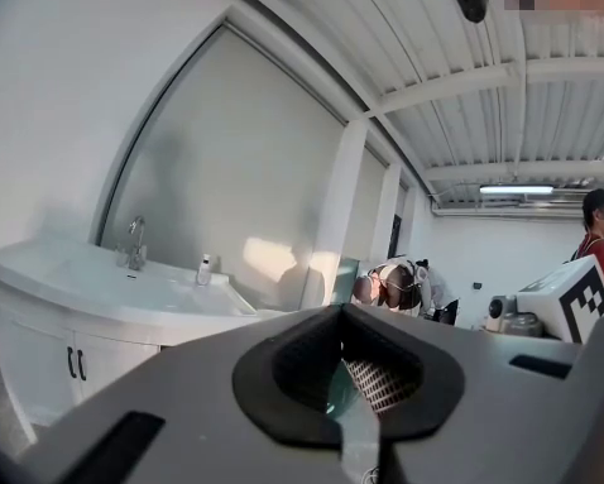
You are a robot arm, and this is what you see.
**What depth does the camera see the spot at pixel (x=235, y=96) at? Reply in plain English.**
Roughly 3.5 feet.

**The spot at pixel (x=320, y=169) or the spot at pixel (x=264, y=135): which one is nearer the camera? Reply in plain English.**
The spot at pixel (x=264, y=135), by the look of it.

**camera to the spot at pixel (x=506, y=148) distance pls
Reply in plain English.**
4.2 feet.

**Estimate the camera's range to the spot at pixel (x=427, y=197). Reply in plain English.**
I'd estimate 9.5 feet.

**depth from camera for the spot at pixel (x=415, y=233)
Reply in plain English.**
Estimated at 8.5 feet.

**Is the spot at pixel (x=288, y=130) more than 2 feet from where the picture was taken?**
yep

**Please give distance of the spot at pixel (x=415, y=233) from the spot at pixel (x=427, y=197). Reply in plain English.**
Approximately 3.0 feet.

